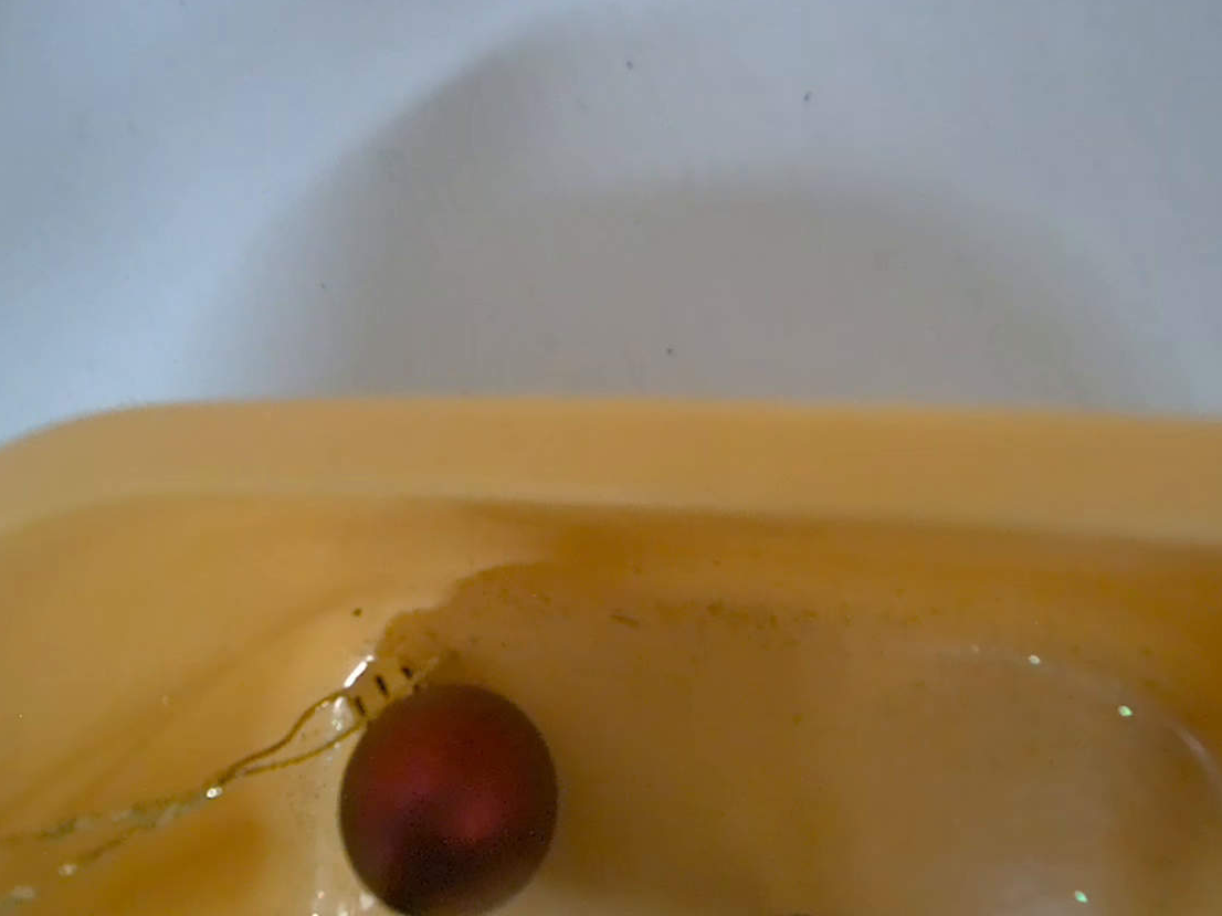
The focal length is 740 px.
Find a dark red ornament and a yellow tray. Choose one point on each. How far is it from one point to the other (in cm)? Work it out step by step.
Dark red ornament: pixel (446, 786), depth ≈ 9.8 cm
Yellow tray: pixel (1146, 716), depth ≈ 9.0 cm
Offset in the image plane ≈ 8.7 cm
Depth offset = 9.8 − 9.0 = 0.8 cm
Distance = √(offset in the image plane² + depth offset²) = √(8.7² + 0.8²) = 8.7 cm
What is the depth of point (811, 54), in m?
0.100
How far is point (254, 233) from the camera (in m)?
0.122
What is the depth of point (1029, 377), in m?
0.094
